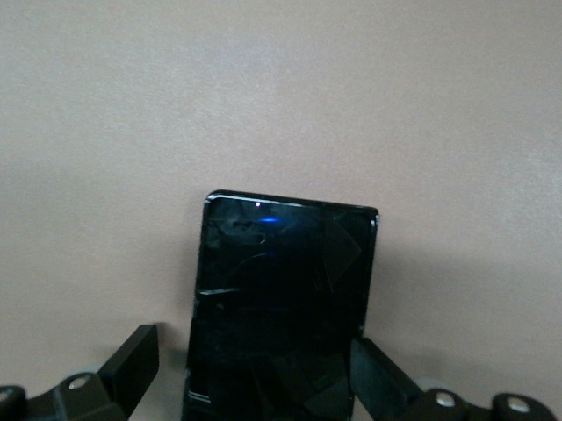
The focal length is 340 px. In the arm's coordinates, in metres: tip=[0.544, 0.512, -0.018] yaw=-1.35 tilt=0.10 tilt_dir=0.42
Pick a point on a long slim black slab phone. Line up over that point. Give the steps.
Long slim black slab phone: at (281, 307)
Where the gripper would land: (260, 335)
Offset right in the picture ≈ 0.011 m
Offset up in the picture ≈ 0.022 m
Picture right, in the arm's axes = (cos(yaw), sin(yaw)) = (cos(-1.35), sin(-1.35)) = (0.219, -0.976)
Picture up, in the arm's axes = (-sin(yaw), cos(yaw)) = (0.976, 0.219)
Move = offset right * picture right + offset up * picture up = 0.011 * (0.219, -0.976) + 0.022 * (0.976, 0.219) = (0.024, -0.006) m
New position = tip + move = (0.544, 0.512) + (0.024, -0.006) = (0.568, 0.506) m
Length of the move = sqrt(0.024^2 + (-0.006)^2) = 0.025 m
Lined up to begin with (within 0.02 m)? 0.025 >= 0.02, so no
